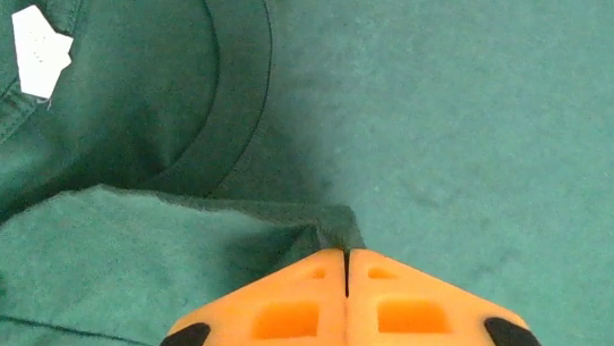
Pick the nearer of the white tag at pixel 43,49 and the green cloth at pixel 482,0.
The white tag
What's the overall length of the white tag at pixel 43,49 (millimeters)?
32 millimeters
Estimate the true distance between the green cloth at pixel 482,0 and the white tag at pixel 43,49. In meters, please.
0.22 meters
